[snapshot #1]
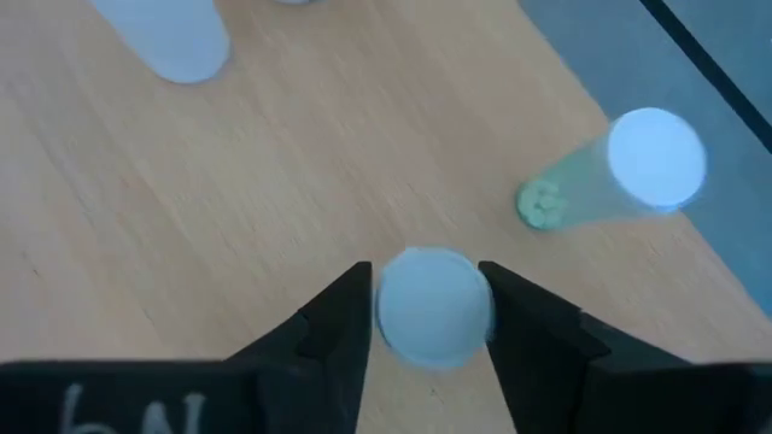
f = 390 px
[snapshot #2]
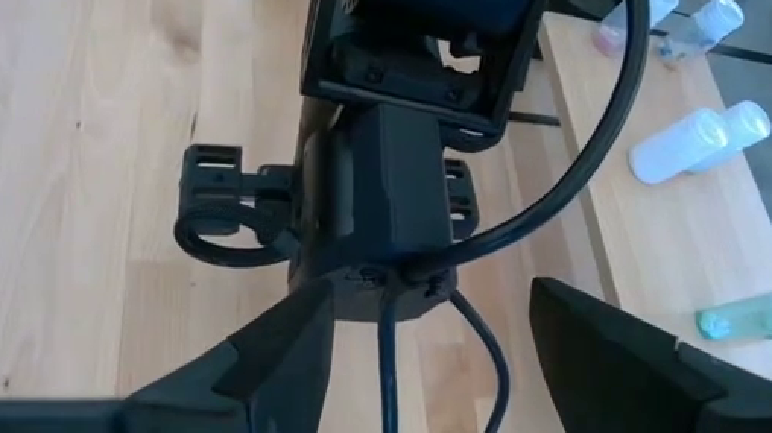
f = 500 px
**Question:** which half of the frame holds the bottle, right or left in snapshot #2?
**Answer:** Right

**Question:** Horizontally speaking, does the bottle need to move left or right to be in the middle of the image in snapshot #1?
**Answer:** Right

